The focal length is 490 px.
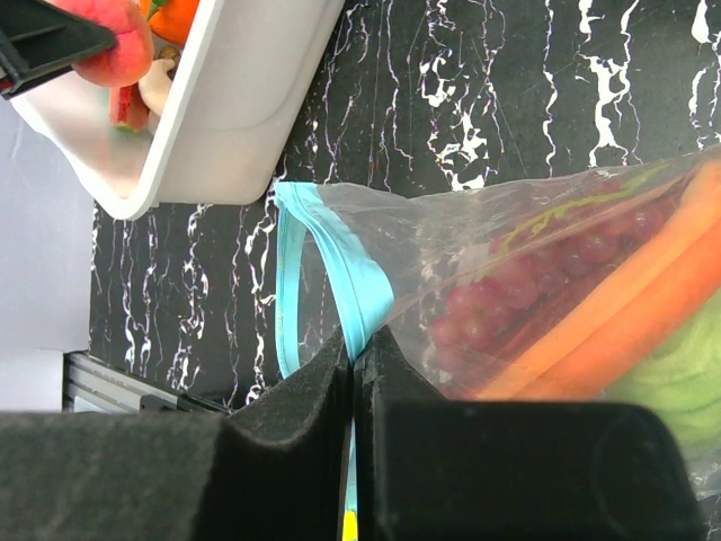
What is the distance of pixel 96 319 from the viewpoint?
0.74 meters

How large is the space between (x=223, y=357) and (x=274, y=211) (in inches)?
7.07

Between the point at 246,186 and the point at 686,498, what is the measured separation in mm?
482

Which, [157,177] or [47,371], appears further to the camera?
[47,371]

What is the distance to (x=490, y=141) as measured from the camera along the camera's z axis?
368 mm

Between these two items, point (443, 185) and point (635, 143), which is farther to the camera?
point (443, 185)

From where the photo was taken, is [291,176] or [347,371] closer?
[347,371]

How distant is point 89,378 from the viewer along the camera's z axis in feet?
2.46

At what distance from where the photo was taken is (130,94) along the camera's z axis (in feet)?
1.77

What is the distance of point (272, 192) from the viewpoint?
512mm

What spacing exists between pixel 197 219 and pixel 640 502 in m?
0.60

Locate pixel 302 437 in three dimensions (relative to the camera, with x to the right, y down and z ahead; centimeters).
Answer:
(-0.8, 2.2, 6.5)

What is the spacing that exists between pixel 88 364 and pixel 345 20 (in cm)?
62.2

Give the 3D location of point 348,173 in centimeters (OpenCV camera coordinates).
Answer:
(-1.0, -8.9, 45.1)

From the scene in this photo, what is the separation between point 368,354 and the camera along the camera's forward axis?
12.4cm

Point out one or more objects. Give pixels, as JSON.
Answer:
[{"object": "carrot", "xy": [650, 282]}, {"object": "clear bag", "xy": [594, 192]}, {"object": "blue strip", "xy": [340, 265]}, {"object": "green cabbage", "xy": [712, 361]}]

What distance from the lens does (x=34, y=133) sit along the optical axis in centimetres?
71.7

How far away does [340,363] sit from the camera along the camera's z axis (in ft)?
0.39
